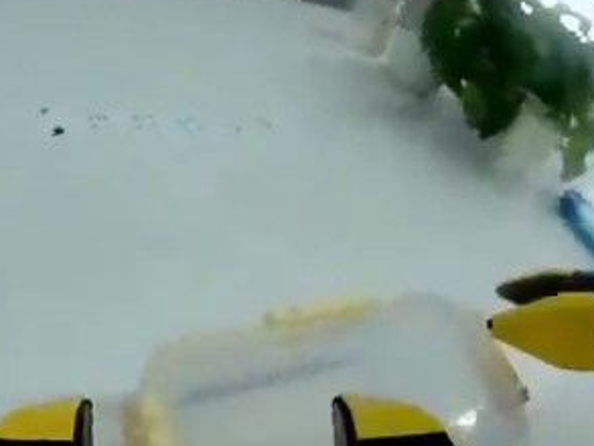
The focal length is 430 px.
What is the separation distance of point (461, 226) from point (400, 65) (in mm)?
380

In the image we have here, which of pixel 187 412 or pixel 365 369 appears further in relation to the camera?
pixel 365 369

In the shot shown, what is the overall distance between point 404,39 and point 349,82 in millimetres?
161

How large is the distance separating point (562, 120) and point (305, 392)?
0.510m

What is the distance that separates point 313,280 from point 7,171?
0.765 feet

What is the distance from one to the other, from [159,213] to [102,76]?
0.208 metres

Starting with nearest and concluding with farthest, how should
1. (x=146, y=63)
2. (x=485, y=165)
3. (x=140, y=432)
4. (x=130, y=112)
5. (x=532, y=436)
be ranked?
(x=140, y=432), (x=532, y=436), (x=130, y=112), (x=146, y=63), (x=485, y=165)

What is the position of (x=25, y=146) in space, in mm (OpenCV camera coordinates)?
(-207, -58, 279)

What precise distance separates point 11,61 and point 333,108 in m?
0.385

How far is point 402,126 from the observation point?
22.55 inches

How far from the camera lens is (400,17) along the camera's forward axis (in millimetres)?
737

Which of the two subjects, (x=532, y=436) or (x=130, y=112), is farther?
(x=130, y=112)

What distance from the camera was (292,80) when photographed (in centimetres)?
54.7

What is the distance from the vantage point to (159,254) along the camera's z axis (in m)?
0.261

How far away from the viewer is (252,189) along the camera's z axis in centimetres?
34.5

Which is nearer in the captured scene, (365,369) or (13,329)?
(13,329)

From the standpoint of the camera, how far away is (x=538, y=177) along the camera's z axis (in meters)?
0.684

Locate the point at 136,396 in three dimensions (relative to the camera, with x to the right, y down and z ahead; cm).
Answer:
(-7.6, 8.8, 19.1)

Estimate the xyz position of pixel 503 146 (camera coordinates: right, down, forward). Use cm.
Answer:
(28.9, -9.8, 53.8)

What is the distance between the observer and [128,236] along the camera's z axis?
0.856ft

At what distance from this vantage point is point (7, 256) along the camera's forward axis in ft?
0.691

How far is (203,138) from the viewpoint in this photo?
1.220ft

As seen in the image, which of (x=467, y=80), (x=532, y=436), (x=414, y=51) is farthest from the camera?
(x=414, y=51)
